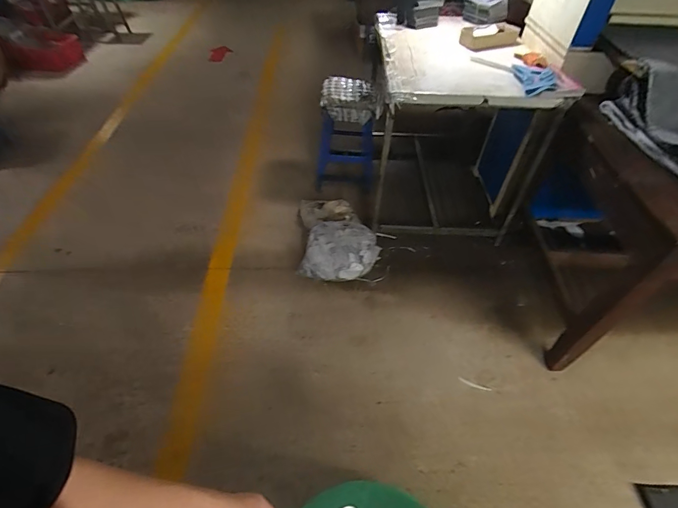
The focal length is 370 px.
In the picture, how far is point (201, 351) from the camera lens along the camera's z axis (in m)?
1.605

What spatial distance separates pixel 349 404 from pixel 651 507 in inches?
42.74

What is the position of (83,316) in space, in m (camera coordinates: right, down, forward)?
(-1.235, 0.302, 1.784)

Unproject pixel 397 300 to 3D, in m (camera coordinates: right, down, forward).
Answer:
(0.284, 0.225, 1.795)

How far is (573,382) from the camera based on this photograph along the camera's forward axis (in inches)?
60.26

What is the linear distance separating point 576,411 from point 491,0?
201.3 centimetres

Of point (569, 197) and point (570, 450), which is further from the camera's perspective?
point (569, 197)

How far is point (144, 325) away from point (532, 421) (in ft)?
5.613

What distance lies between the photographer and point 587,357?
1.562m

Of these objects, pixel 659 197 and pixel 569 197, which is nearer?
pixel 659 197

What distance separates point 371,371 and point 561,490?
772 mm

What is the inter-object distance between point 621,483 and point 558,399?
317 mm

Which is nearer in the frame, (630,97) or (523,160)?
(630,97)

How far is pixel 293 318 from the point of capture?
67.37 inches

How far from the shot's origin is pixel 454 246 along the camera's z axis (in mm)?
1996

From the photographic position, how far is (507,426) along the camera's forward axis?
142.1 cm

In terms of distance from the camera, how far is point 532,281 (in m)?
1.803

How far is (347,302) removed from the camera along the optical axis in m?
1.765

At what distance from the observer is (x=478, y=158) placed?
8.210ft

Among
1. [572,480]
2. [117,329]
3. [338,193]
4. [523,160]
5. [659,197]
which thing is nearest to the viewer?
[659,197]

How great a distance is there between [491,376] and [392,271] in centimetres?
67.3

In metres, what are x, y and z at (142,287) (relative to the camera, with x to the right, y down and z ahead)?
(-1.021, 0.172, 1.914)

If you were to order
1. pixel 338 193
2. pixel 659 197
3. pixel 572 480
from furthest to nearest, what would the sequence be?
pixel 338 193
pixel 572 480
pixel 659 197
